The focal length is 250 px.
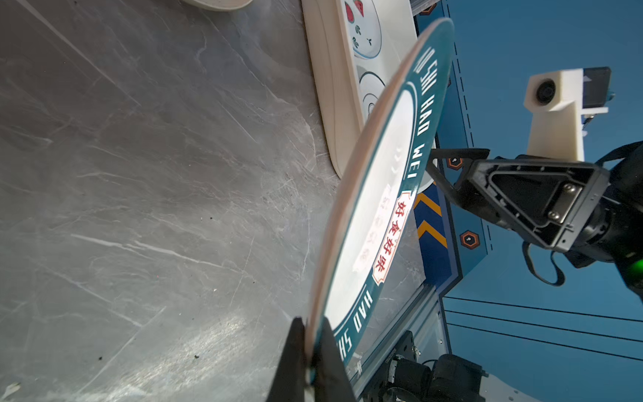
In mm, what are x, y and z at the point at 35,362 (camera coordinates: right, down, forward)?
(-190, 100, 161)

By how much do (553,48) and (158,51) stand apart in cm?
73.0

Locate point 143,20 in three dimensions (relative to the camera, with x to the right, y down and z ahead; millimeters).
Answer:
(-172, -164, 226)

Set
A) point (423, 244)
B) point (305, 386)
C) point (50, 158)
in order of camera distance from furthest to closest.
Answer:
point (423, 244), point (50, 158), point (305, 386)

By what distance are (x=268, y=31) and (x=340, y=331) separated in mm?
373

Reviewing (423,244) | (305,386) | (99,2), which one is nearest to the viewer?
(305,386)

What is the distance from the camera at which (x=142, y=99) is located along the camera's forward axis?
0.720 ft

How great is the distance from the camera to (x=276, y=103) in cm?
34.4

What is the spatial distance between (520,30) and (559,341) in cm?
65.2

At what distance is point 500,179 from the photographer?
211 millimetres

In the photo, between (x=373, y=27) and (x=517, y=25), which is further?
(x=517, y=25)

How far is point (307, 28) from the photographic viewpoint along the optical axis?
15.65 inches

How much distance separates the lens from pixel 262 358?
11.50 inches

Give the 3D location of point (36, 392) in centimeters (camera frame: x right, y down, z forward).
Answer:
(-18.7, 11.8, 16.0)

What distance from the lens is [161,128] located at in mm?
230

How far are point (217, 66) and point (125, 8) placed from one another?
9.1cm

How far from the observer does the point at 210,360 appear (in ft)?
0.812

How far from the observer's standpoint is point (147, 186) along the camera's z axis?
21.7 centimetres

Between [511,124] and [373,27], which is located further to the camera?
[511,124]

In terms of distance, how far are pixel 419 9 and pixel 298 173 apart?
60.6cm

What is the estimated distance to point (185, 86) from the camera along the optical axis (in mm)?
251

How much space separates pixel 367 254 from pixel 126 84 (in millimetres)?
246

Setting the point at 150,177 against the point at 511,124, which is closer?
the point at 150,177
